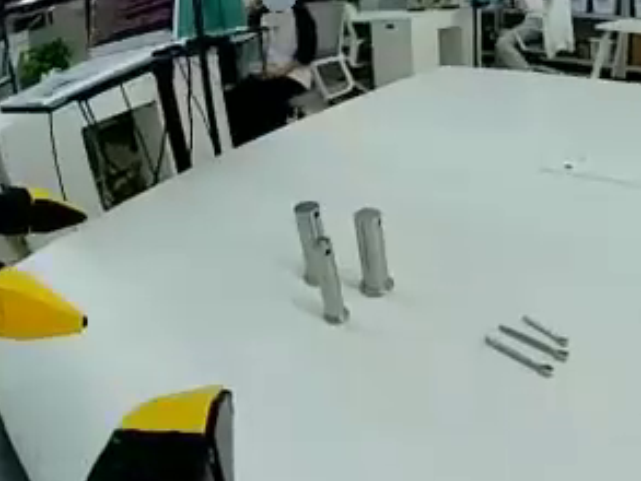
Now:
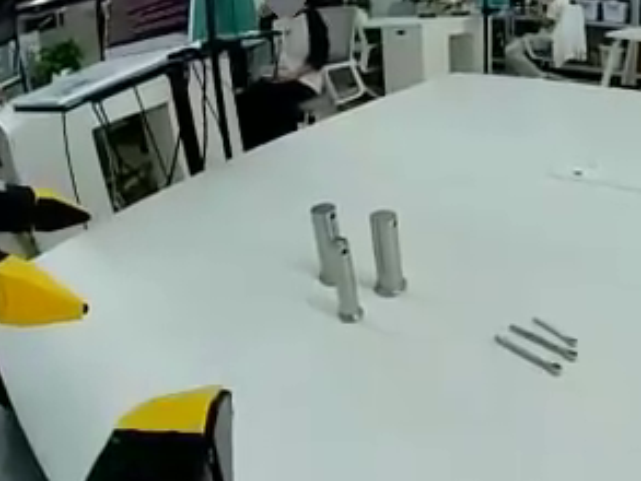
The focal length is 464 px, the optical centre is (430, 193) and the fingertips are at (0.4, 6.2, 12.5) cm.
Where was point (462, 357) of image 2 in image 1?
[452, 358]
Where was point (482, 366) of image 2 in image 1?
[472, 367]
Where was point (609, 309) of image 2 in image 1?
[599, 305]
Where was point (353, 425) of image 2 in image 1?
[341, 429]
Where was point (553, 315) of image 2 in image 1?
[544, 315]
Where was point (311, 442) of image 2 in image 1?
[300, 447]
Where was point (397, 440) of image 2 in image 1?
[385, 444]
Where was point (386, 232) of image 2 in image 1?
[370, 231]
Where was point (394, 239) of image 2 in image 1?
[379, 237]
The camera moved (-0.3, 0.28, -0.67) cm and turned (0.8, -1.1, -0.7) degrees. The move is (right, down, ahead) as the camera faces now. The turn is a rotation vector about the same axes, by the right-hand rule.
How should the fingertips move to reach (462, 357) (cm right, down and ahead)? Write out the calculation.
Same point in image 1: (452, 358)
Lens distortion: small
Corrected for the turn = (452, 358) rotated by (-0.8, 1.1, 0.7) degrees = (459, 366)
Shift in y = 366 - 357 = 9 px, too small to triangulate
Depth ≈ 28.4 cm
Right of the camera ≈ 2.1 cm
Down from the camera ≈ 10.5 cm
Offset = (right, down, depth) - fingertips = (2.1, 10.5, 28.4) - (0.4, 6.2, 12.5) = (1.7, 4.3, 15.9) cm
Would closing now pinch that exact spot? no
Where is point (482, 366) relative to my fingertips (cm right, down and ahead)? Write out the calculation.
Same point in image 1: (472, 367)
Lens distortion: small
Corrected for the turn = (472, 367) rotated by (-0.8, 1.1, 0.7) degrees = (479, 375)
Shift in y = 375 - 366 = 9 px, too small to triangulate
Depth ≈ 27.6 cm
Right of the camera ≈ 3.3 cm
Down from the camera ≈ 10.9 cm
Offset = (right, down, depth) - fingertips = (3.3, 10.9, 27.6) - (0.4, 6.2, 12.5) = (2.9, 4.7, 15.1) cm
Would closing now pinch that exact spot? no
